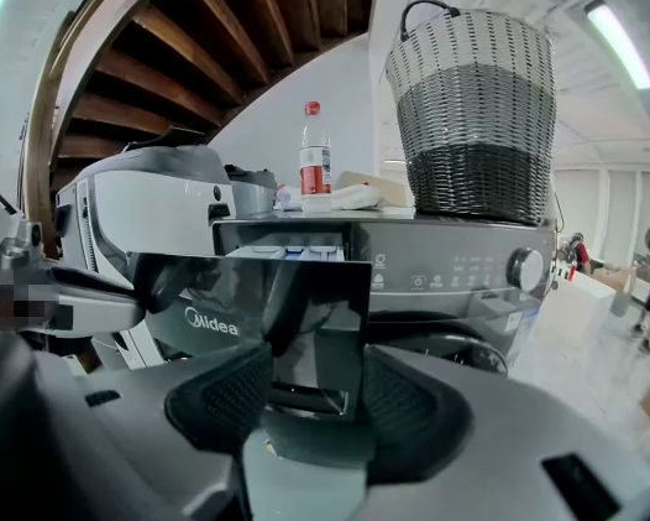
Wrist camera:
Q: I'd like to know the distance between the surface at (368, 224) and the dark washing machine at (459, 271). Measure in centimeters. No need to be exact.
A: 14
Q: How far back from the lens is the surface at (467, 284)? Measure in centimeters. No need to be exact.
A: 22
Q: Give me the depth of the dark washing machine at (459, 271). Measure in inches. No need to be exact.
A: 8
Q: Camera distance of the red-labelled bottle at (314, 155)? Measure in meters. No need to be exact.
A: 0.32
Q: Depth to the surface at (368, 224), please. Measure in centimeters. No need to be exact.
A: 21
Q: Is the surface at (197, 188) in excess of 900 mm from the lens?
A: No
